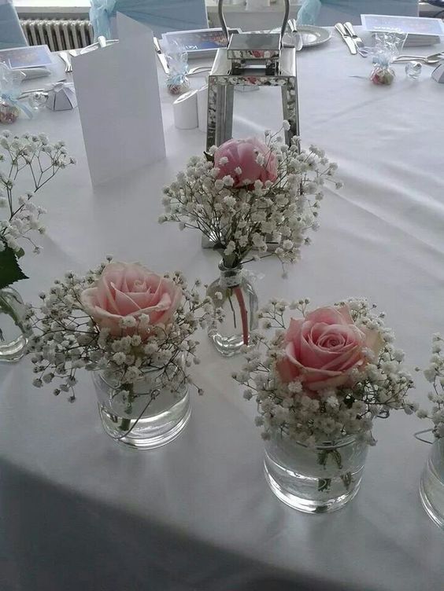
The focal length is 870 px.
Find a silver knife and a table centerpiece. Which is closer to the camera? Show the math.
Silver knife: pixel (160, 56), depth ≈ 146.4 cm
Table centerpiece: pixel (249, 215), depth ≈ 84.0 cm
Comparison: 84.0 < 146.4
Answer: table centerpiece
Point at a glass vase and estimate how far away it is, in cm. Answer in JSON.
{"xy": [314, 472], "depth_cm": 80.9}
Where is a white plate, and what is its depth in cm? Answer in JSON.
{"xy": [307, 35], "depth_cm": 153.4}
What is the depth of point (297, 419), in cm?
76.3
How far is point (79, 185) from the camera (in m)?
1.172
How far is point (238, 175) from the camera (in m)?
0.851
